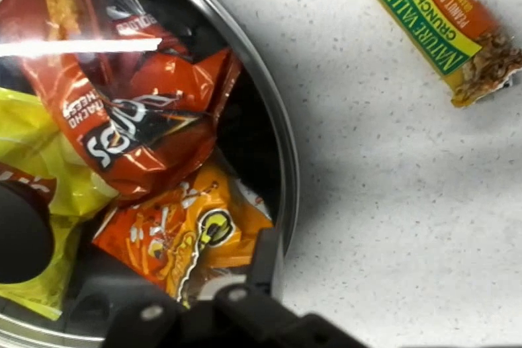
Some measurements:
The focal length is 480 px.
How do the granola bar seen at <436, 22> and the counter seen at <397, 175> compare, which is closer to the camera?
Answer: granola bar
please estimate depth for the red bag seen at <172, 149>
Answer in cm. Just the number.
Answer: 26.5
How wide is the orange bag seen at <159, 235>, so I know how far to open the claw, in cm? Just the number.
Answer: 5.9
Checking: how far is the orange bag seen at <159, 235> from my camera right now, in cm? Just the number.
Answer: 28.6
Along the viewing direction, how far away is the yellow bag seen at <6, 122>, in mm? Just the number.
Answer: 257
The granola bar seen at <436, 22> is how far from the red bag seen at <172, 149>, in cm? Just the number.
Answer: 15.9
